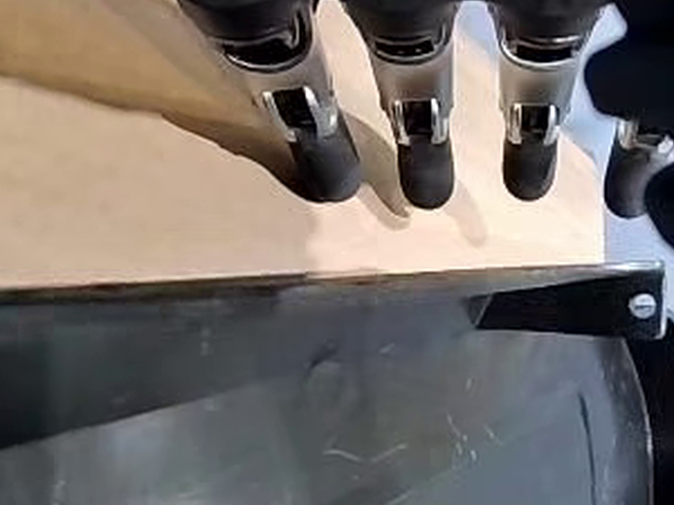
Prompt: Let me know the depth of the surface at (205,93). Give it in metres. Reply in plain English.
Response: From where the picture was taken, the surface at (205,93) is about 0.149 m away.

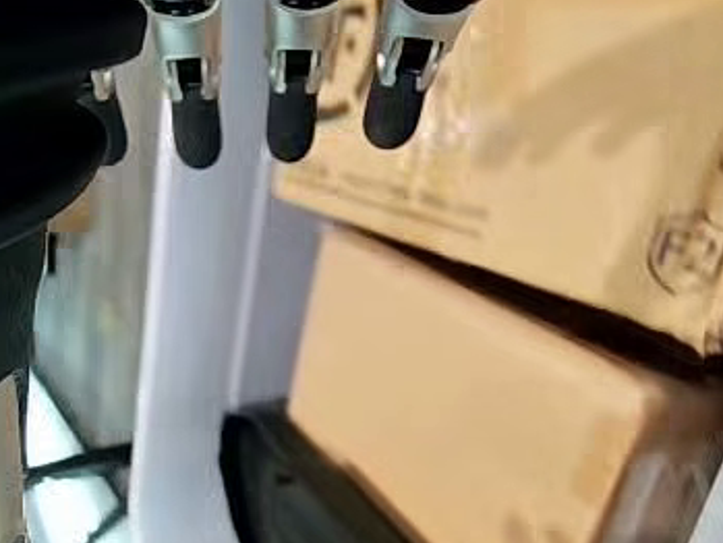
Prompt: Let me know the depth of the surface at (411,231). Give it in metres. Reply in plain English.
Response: From where the picture was taken, the surface at (411,231) is about 0.334 m away.

